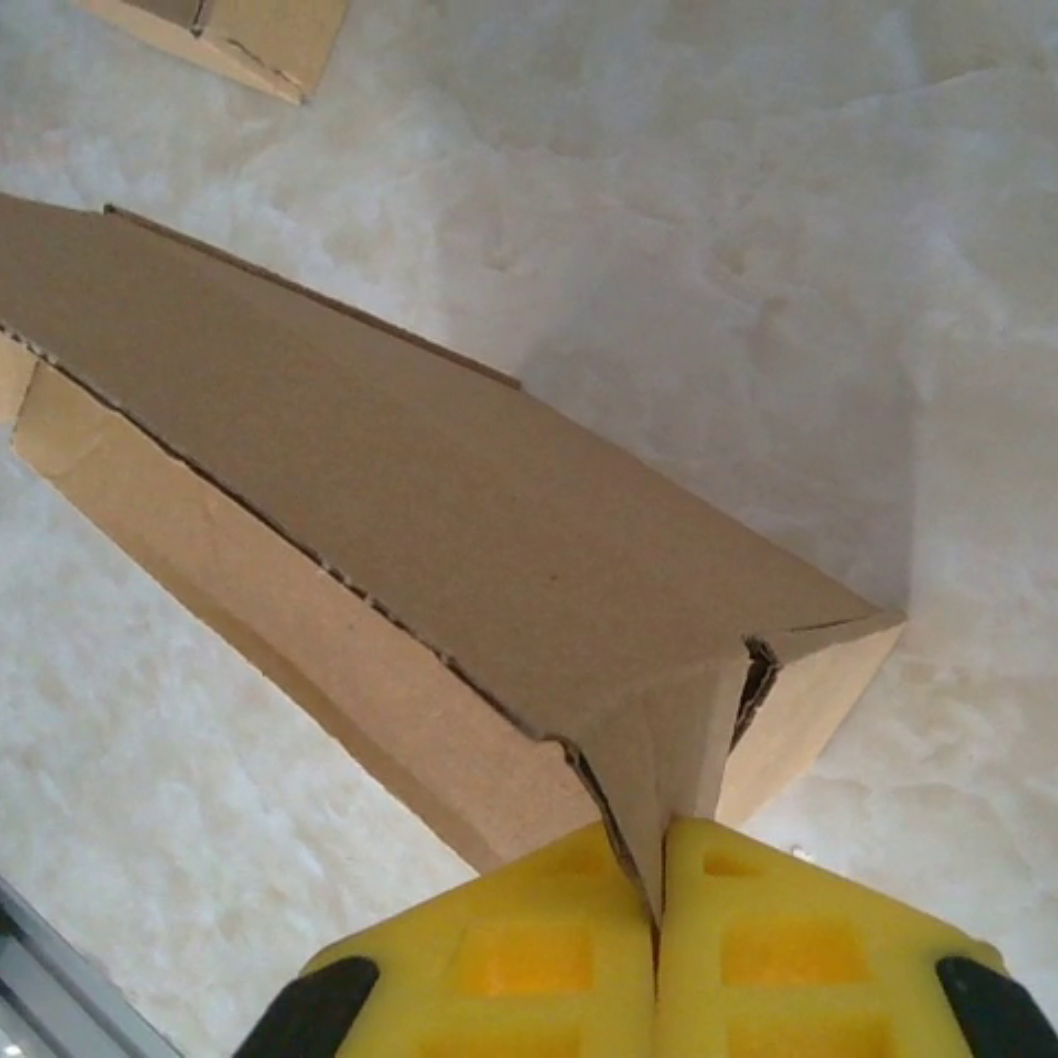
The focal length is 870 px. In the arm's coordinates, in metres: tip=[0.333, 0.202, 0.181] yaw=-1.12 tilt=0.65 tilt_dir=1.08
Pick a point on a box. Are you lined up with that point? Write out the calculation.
Box: at (270, 45)
Where the gripper would land if it went straight down: (889, 695)
Error right in the picture ≈ -0.210 m
Error up in the picture ≈ 0.232 m
Picture right, in the arm's axes = (cos(yaw), sin(yaw)) = (cos(-1.12), sin(-1.12)) = (0.436, -0.900)
Picture up, in the arm's axes = (-sin(yaw), cos(yaw)) = (0.900, 0.436)
Move = error right × picture right + error up × picture up = -0.210 × (0.436, -0.900) + 0.232 × (0.900, 0.436) = (0.117, 0.290) m
Target = tip + move = (0.333, 0.202) + (0.117, 0.290) = (0.450, 0.492) m
Length of the move = √(0.117² + 0.290²) = 0.313 m
Lined up (within 0.02 m)? 0.313 ≥ 0.02, so no
